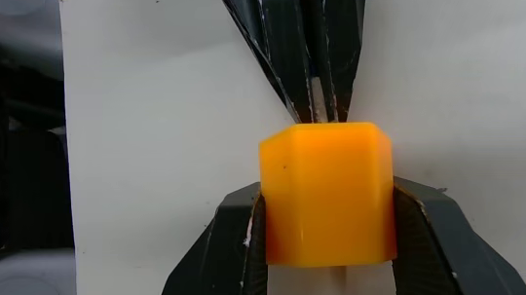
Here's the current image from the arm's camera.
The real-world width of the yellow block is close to 2.8 centimetres.
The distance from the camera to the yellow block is 7.9 centimetres.
